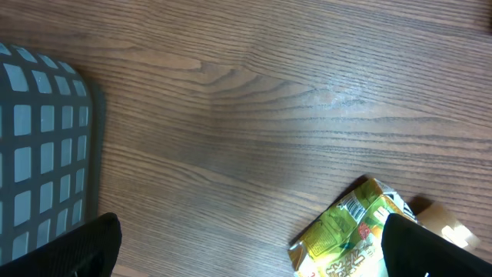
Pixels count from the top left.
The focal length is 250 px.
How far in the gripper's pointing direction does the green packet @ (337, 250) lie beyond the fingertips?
Approx. 11.0 cm.

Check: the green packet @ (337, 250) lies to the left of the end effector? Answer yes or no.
no

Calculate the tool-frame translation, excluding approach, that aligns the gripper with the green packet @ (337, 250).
9.3 cm right, then 14.3 cm down.

